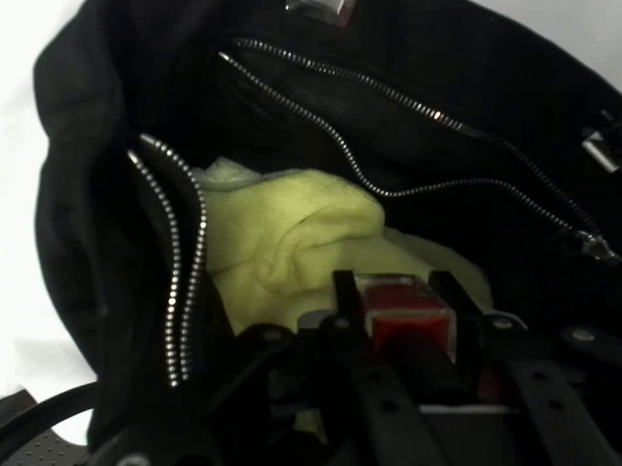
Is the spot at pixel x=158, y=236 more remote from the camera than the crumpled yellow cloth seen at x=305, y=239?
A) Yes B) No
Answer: B) No
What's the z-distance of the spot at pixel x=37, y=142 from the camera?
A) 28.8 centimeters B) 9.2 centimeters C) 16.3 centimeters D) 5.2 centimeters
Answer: A) 28.8 centimeters
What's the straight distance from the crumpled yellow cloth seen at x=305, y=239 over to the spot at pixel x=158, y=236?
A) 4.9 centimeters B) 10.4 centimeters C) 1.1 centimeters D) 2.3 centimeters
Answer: B) 10.4 centimeters
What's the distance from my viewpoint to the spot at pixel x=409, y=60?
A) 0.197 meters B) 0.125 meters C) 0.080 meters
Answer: A) 0.197 meters
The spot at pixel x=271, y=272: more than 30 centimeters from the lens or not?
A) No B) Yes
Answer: A) No
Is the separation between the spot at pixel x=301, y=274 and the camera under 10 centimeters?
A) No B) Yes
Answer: A) No
